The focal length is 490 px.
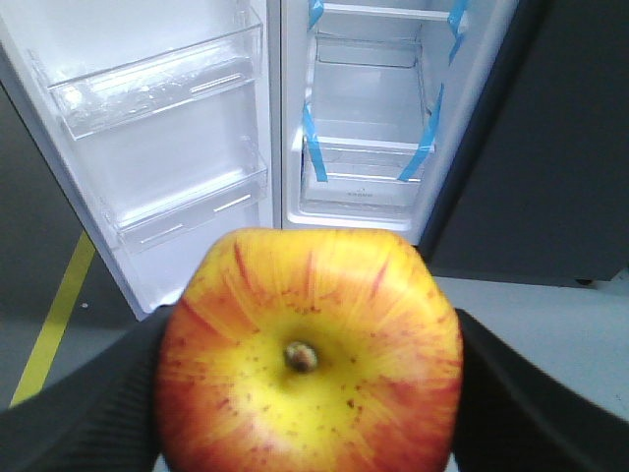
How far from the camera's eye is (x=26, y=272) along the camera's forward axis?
50.41 inches

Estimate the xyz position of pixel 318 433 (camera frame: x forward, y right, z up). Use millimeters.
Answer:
(81, 1, -36)

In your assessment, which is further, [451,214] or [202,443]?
[451,214]

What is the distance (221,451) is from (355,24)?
1.316 meters

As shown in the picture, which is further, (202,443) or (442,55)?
(442,55)

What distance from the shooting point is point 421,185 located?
114.9 centimetres

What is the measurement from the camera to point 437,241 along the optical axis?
115.8 centimetres

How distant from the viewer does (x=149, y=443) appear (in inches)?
3.47

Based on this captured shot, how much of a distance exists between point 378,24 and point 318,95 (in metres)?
0.243

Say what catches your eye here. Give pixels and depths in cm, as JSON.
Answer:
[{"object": "apple", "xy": [309, 344], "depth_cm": 8.6}]

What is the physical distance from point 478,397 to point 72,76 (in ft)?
2.164

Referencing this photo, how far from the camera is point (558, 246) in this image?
3.697 feet

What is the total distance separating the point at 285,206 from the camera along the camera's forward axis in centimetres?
114.8

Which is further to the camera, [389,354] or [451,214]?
[451,214]

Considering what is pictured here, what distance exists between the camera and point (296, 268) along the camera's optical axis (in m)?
0.097

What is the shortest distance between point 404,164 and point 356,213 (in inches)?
8.65

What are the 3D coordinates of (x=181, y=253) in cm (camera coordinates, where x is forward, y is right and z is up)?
(99.9, -26.9, -7.0)

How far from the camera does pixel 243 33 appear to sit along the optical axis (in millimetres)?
619
